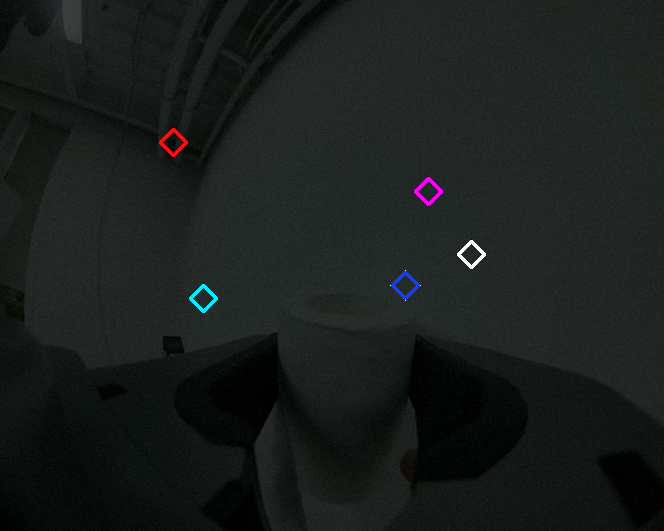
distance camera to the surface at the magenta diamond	11.8 cm
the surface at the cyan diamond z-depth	56.6 cm
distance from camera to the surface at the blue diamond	12.3 cm
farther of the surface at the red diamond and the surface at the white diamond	The surface at the red diamond
